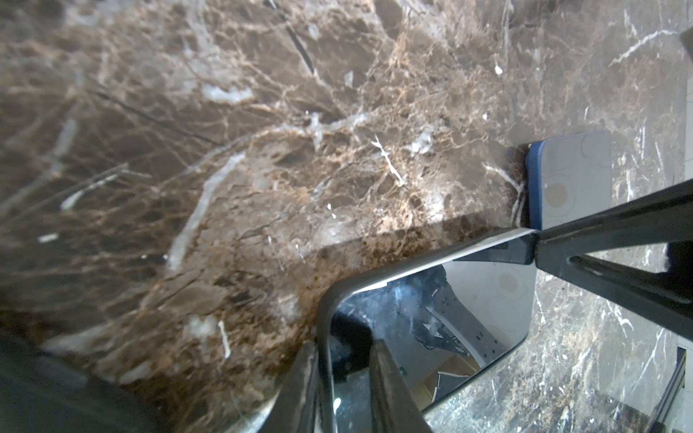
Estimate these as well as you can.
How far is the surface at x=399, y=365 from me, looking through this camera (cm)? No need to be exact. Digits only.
11
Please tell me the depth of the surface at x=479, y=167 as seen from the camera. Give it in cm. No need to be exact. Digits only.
15
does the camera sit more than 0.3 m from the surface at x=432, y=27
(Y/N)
N.
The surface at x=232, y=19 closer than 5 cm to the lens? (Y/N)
N.
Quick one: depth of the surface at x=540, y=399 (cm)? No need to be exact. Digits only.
20
